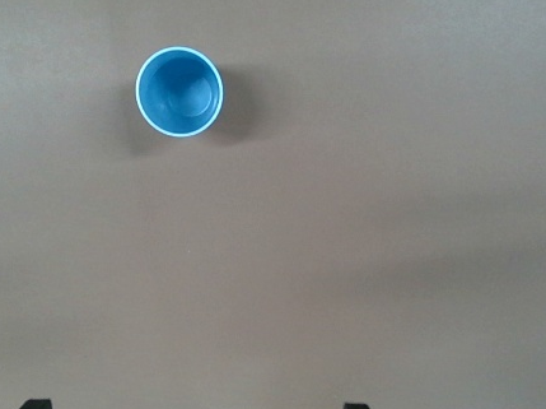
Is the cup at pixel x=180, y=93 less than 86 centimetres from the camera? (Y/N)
Y.
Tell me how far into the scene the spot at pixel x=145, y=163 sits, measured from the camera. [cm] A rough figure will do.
56 centimetres.
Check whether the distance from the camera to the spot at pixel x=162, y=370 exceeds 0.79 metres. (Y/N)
N.
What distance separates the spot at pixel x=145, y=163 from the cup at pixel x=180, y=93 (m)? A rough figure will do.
0.09 metres.
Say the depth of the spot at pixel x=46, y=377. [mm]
597 millimetres.
